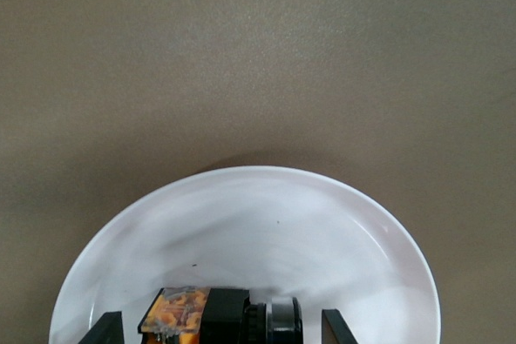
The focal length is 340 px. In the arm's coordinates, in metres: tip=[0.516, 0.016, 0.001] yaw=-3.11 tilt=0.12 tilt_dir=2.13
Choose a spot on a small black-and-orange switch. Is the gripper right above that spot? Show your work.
Small black-and-orange switch: pixel (216, 335)
Spot straight below the gripper: (221, 316)
Error right in the picture ≈ -0.002 m
Error up in the picture ≈ 0.009 m (as if seen from straight overhead; perspective puts the point's pixel below the landing spot)
Picture right, in the arm's axes = (cos(yaw), sin(yaw)) = (cos(-3.11), sin(-3.11)) = (-1.000, -0.032)
Picture up, in the arm's axes = (-sin(yaw), cos(yaw)) = (0.032, -1.000)
Move = error right × picture right + error up × picture up = -0.002 × (-1.000, -0.032) + 0.009 × (0.032, -1.000) = (0.002, -0.009) m
New position = tip + move = (0.516, 0.016) + (0.002, -0.009) = (0.518, 0.007) m
Distance to move = √(0.002² + (-0.009)²) = 0.009 m
Lined up (within 0.02 m)? 0.009 < 0.02, so yes
